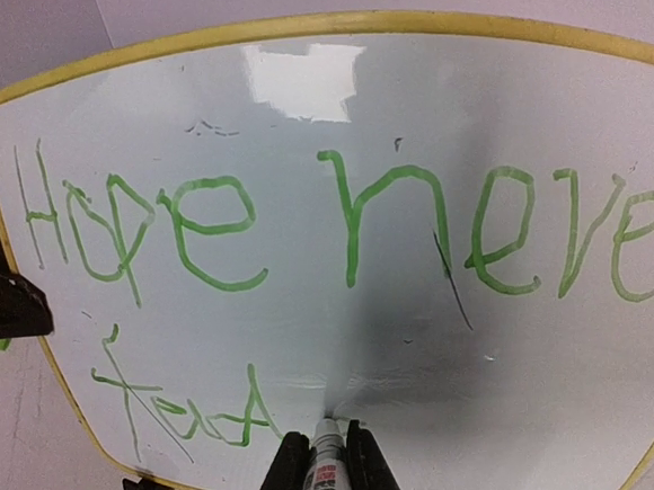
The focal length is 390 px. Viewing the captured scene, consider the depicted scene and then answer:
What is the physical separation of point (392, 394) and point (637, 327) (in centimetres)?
9.5

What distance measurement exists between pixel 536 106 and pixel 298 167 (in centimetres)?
6.9

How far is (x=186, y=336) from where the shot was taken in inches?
5.48

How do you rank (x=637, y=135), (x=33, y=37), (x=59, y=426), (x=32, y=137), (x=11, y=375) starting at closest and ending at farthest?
1. (x=637, y=135)
2. (x=32, y=137)
3. (x=59, y=426)
4. (x=11, y=375)
5. (x=33, y=37)

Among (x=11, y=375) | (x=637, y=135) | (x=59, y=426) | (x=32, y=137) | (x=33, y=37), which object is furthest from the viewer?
(x=33, y=37)

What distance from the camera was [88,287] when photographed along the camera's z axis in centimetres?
14.0

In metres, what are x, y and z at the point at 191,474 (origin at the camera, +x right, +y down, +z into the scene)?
(-0.075, 0.127, 0.181)

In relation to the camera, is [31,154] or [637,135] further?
[31,154]

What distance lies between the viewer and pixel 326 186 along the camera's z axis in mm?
108

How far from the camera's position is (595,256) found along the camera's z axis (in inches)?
3.97

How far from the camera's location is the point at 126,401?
0.538ft

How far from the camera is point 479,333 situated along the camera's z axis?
0.388 ft

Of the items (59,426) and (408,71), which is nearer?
(408,71)

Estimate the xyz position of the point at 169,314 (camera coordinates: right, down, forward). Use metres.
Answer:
(-0.059, 0.026, 0.137)

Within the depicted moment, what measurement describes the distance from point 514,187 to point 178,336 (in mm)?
128

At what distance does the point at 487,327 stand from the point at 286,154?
0.270ft

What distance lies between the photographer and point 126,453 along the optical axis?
18.5 cm

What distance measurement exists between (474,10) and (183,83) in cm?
43.0

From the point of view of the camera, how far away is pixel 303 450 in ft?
0.293

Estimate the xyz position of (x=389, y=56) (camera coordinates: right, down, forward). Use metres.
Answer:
(0.016, -0.048, 0.091)

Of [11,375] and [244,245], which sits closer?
[244,245]

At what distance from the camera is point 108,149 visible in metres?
0.114
